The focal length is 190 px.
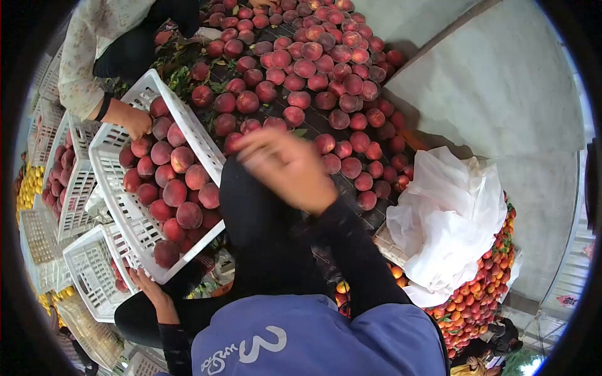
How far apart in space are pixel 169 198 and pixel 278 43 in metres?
0.68

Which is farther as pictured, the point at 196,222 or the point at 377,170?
the point at 377,170

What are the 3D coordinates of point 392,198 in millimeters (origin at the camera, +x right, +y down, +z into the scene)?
(364, 54, 757)

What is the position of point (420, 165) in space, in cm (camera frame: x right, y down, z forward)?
(38.0, -6.8, 55.8)

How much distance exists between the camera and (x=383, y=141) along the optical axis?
2.473 feet

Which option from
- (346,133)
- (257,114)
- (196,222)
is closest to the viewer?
(196,222)

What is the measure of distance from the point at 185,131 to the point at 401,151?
31.21 inches

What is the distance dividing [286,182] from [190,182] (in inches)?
15.38

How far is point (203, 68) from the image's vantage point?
0.62 m

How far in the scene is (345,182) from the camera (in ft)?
2.54

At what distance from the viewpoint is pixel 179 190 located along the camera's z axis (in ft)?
1.50

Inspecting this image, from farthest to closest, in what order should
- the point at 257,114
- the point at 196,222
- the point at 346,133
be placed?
the point at 346,133 > the point at 257,114 > the point at 196,222

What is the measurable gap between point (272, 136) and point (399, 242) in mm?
556

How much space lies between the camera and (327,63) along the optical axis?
61.4cm

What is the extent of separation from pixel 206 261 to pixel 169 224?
22.5 centimetres

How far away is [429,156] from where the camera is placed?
1.823 ft

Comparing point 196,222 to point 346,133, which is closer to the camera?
point 196,222

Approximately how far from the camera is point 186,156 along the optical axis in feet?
1.48

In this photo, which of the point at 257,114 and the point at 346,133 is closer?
the point at 257,114

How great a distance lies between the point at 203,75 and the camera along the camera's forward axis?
62.5 cm

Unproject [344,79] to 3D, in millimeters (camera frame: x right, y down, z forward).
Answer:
(140, -399, 631)

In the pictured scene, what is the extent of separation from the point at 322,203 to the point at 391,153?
0.65 meters

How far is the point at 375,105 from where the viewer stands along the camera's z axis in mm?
722
